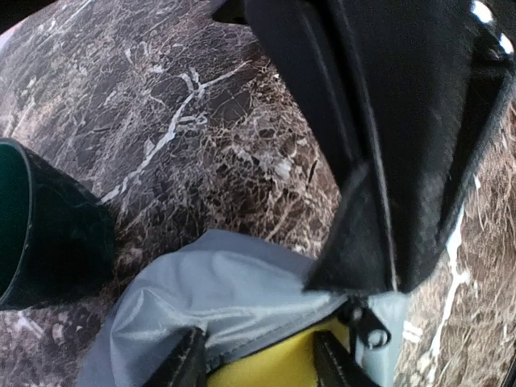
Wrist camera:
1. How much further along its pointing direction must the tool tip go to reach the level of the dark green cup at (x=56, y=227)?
0.026 meters or so.
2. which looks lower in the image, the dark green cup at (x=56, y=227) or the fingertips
In the image, the fingertips appear lower than the dark green cup at (x=56, y=227).
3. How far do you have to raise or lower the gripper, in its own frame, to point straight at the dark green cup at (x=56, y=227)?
Go 0.031 meters up.
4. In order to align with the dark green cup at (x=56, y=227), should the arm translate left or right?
Left, I think.
